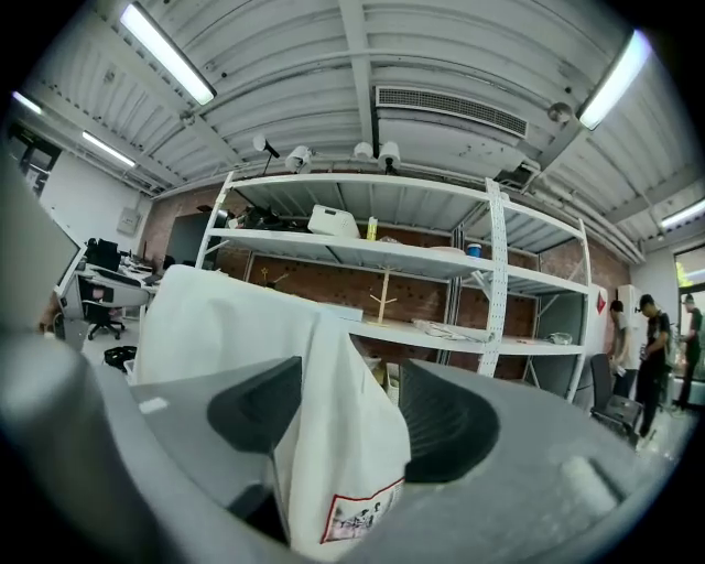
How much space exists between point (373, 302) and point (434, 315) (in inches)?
21.19

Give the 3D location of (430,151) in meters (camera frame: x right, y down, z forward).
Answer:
(0.735, -1.156, 1.203)

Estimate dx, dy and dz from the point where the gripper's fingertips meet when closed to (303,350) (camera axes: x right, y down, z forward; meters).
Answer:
(-0.034, 0.012, 0.033)

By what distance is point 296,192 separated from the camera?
3.780 feet

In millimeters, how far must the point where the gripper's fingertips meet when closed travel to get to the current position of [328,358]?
47

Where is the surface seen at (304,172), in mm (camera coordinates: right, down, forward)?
(-343, -820, 1132)

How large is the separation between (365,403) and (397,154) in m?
1.277

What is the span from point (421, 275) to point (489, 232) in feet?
2.347

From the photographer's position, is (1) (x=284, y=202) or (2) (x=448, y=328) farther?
(1) (x=284, y=202)

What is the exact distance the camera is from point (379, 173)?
158.8cm

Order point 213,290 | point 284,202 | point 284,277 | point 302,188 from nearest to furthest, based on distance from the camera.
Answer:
point 213,290
point 302,188
point 284,202
point 284,277

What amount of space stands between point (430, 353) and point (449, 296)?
50.2 cm

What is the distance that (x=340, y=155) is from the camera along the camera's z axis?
1.517 m

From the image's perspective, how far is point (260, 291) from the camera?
140 millimetres

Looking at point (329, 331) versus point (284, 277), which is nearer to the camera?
point (329, 331)

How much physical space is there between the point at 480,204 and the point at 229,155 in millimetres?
2966

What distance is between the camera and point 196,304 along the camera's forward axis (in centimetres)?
12.3

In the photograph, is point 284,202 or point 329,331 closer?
point 329,331

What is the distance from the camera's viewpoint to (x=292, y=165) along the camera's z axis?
1.118 m

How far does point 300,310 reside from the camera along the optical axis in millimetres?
147

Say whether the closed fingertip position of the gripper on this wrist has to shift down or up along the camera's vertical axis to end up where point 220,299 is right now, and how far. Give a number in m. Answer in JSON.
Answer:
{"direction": "up", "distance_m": 0.035}

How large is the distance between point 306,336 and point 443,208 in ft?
4.062

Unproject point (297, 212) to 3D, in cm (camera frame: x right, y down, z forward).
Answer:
(-49.0, -64.0, 149.5)

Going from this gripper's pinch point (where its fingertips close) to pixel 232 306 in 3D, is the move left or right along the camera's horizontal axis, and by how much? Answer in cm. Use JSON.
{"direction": "left", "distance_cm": 9.3}

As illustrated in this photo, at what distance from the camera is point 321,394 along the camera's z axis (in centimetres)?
13.4

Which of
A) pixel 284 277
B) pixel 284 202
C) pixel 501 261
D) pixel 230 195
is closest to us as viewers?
pixel 501 261

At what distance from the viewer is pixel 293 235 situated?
0.892 m
